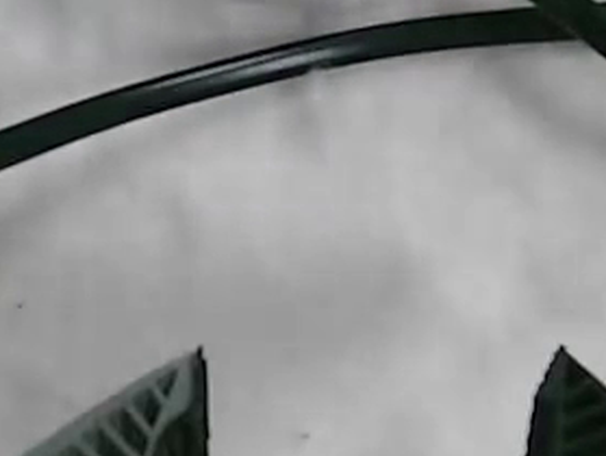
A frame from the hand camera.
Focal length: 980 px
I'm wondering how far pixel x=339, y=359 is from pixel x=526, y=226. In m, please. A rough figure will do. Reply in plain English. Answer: Between pixel x=526, y=226 and pixel x=339, y=359, the distance is 0.03 m.
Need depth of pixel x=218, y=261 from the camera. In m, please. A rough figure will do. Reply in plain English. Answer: The estimated depth of pixel x=218, y=261 from the camera is 0.15 m.
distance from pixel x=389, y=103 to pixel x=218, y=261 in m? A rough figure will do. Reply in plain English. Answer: The distance separating pixel x=389, y=103 and pixel x=218, y=261 is roughly 0.04 m.
